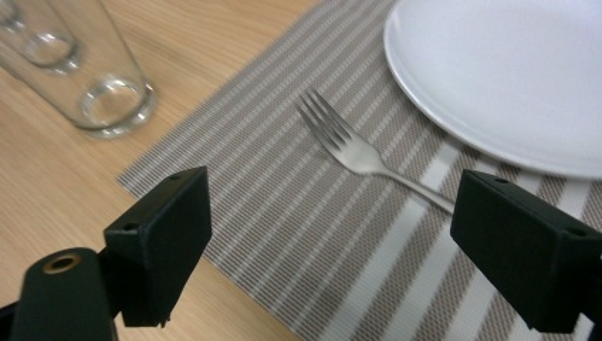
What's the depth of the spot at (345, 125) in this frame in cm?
20.0
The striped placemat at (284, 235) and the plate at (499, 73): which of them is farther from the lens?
plate
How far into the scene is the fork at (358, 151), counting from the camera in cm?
18.9
